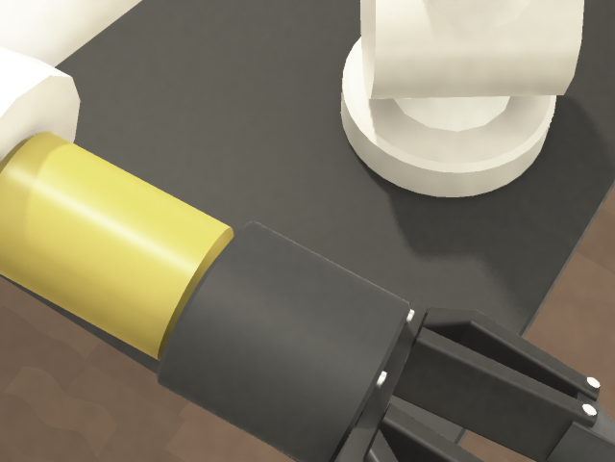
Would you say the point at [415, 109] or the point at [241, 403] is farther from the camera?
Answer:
The point at [415, 109].
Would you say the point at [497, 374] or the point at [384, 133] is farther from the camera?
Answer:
The point at [384, 133].
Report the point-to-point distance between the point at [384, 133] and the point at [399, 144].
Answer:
0.012 m.
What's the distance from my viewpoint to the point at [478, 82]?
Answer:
0.602 m.
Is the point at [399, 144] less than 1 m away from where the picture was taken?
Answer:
Yes.
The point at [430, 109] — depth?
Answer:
0.646 m.
